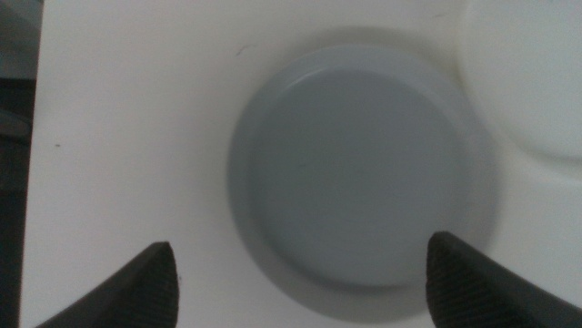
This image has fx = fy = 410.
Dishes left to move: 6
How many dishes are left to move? 6 dishes
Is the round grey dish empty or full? Empty
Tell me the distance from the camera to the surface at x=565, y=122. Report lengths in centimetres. 30.7 centimetres
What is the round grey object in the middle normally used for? Holding or serving food
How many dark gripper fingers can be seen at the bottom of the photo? Two
